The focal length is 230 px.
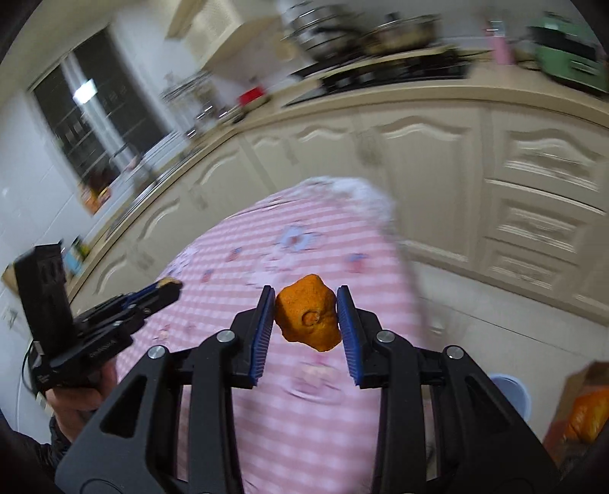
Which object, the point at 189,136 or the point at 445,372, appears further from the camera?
the point at 189,136

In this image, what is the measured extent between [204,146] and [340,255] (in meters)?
1.26

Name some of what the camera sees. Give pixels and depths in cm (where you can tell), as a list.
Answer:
- pink cloth [304, 235]: 36.2 cm
- blue round container [510, 391]

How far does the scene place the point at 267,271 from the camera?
1.121 ft

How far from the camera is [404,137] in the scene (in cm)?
60.6

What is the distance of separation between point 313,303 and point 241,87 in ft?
6.90

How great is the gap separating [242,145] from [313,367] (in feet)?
4.30

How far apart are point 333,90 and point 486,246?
2.613ft

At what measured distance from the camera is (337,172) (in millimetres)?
938

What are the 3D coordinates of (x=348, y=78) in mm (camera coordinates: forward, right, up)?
(682, 146, 544)

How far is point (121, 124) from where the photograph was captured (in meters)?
1.22

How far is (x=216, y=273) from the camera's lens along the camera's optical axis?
398 mm

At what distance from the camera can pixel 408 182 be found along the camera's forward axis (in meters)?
0.72

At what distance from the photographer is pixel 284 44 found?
1.10 meters

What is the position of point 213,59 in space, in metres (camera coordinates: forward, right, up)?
(1.293, -0.694, 1.306)

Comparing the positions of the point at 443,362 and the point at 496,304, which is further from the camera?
the point at 496,304

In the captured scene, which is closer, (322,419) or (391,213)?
(322,419)

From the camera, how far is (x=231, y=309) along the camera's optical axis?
31.6cm
